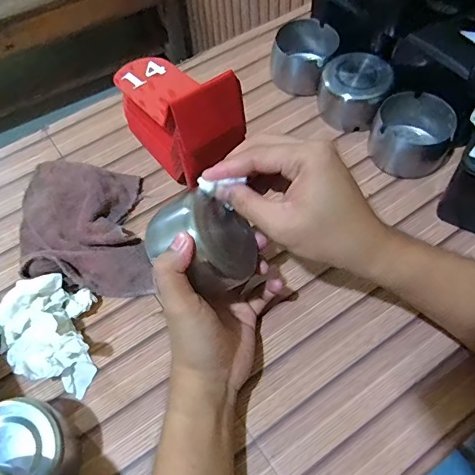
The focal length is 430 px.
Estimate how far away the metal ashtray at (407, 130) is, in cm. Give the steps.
Edge pixels: (369, 135), (455, 135)
Physical span: about 9.5 cm
Span in pixels = 455 - 369 = 86 px
Distance from the camera = focal length * physical span / span in pixels = 430 * 9.5 / 86 = 47.5 cm
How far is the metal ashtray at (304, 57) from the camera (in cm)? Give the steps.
Edge pixels: (318, 19), (282, 91)
Physical span: about 10.2 cm
Span in pixels = sqrt((318 - 282)^2 + (91 - 19)^2) = 80 px
Distance from the camera = focal length * physical span / span in pixels = 430 * 10.2 / 80 = 54.8 cm
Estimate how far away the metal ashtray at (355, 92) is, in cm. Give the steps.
Edge pixels: (352, 52), (352, 132)
Physical span: about 9.3 cm
Span in pixels = 132 - 52 = 80 px
Distance from the camera = focal length * physical span / span in pixels = 430 * 9.3 / 80 = 50.0 cm
